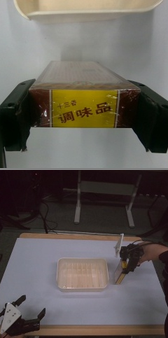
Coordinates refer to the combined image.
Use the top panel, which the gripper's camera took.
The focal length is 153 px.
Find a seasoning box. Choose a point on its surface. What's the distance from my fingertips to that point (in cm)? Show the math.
Where the fingertips would meet: pixel (76, 92), depth ≈ 11.2 cm
Seasoning box: pixel (84, 101), depth ≈ 7.9 cm
Ahead = object depth - fingertip depth = 7.9 - 11.2 = -3.3 cm
Right of the fingertips ≈ 0.1 cm
Down from the fingertips ≈ 0.3 cm
Straight-line distance = √(ahead² + right² + down²) = √((-3.3)² + 0.1² + 0.3²) = 3.3 cm
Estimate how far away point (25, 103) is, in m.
0.077
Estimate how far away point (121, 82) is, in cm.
9.2
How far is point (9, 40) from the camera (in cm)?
22.5
